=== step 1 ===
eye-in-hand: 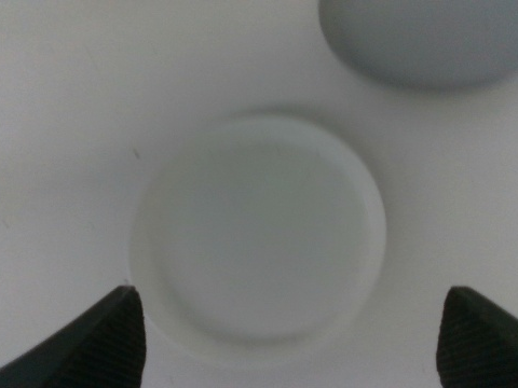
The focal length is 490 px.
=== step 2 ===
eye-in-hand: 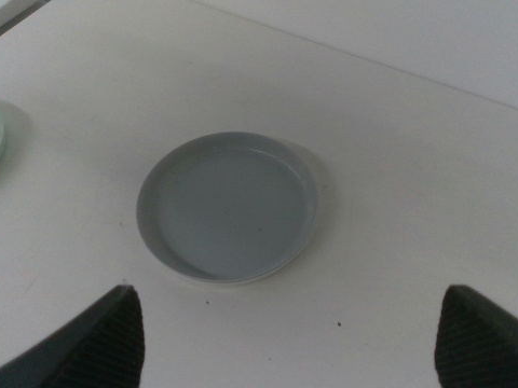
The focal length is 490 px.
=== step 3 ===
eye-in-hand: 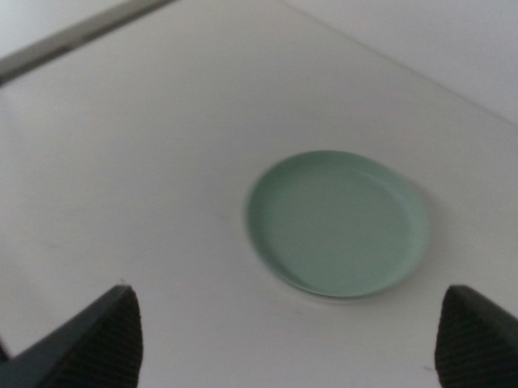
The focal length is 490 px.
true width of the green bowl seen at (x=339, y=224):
0.187 m.
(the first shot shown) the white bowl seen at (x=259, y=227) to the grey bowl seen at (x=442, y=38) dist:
0.206 m.
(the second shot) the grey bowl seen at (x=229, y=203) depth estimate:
0.511 m.
